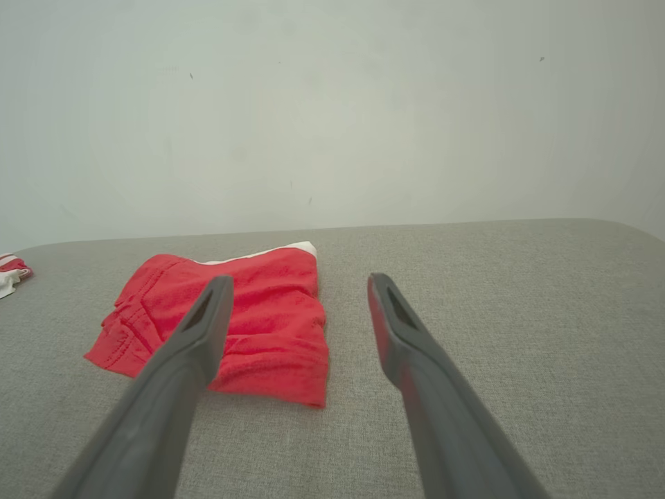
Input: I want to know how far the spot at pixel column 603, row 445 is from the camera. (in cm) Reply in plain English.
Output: 19.3 cm or so.
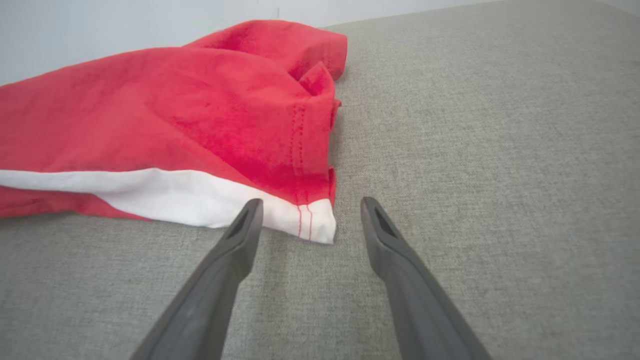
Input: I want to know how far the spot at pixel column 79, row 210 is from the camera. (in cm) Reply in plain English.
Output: 16.3 cm or so.
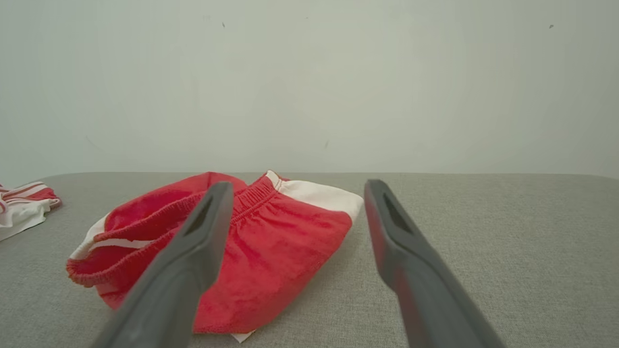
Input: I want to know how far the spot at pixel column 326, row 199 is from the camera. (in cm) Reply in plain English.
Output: 30.5 cm or so.
